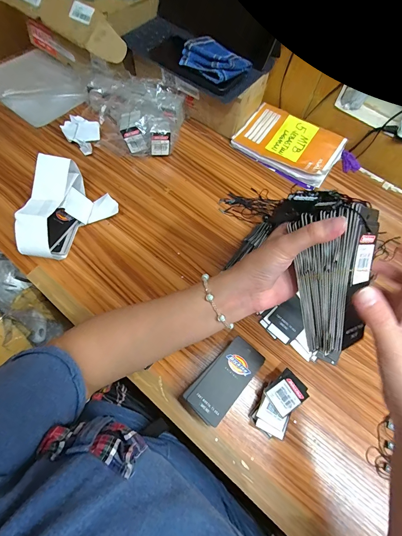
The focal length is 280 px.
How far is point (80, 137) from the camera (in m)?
0.538
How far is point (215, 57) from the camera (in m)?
0.481
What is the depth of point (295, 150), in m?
0.572
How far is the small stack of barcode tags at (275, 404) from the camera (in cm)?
37.7
